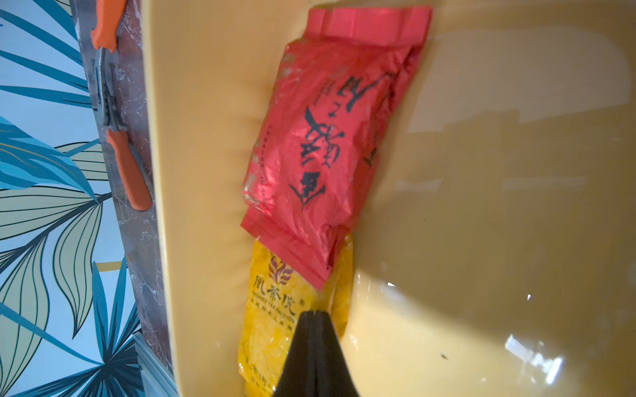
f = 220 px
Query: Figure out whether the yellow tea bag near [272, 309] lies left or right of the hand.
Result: left
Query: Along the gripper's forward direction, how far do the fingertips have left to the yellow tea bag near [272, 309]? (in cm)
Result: around 1.2 cm
